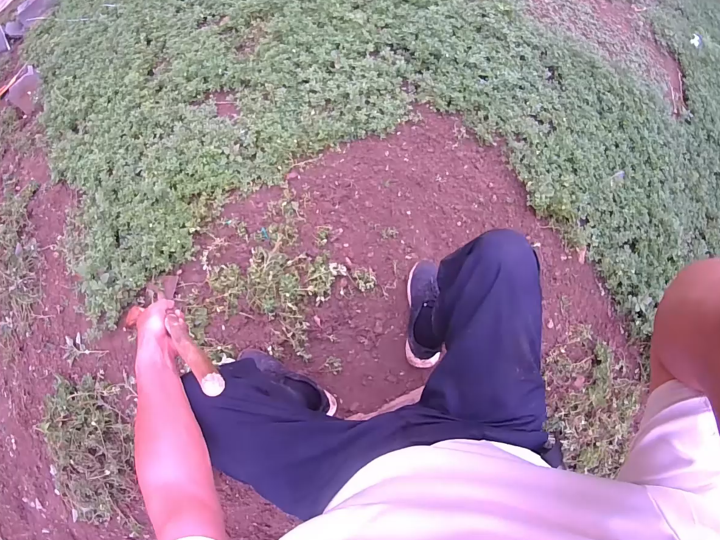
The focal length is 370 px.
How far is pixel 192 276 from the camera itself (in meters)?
0.997

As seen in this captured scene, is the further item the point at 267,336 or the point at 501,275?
the point at 267,336

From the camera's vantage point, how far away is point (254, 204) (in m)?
1.065

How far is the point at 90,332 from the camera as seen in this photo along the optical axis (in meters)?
0.882

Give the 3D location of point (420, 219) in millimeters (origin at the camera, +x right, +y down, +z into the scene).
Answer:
(175, -143, 1055)

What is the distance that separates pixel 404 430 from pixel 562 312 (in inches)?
28.96

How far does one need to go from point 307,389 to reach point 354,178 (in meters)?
0.607

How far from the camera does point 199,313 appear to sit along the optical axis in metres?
0.950

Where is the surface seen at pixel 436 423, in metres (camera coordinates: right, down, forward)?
(0.118, 0.238, 0.535)

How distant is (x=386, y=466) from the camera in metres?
0.423

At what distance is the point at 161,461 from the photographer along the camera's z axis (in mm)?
337

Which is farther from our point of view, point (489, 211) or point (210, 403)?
point (489, 211)

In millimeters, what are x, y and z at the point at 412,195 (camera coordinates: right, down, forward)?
(154, -216, 1072)

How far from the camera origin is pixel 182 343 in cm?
40.1

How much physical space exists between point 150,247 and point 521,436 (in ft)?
3.282

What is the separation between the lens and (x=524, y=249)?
50.6 cm

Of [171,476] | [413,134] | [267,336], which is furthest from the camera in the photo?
[413,134]

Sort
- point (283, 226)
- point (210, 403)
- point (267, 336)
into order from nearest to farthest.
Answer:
point (210, 403) → point (267, 336) → point (283, 226)

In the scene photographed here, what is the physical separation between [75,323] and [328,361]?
2.843 feet

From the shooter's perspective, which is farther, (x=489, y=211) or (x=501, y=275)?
(x=489, y=211)

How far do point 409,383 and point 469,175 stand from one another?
64.9 cm

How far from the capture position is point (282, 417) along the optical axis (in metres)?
0.498

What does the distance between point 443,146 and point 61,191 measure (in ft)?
4.761
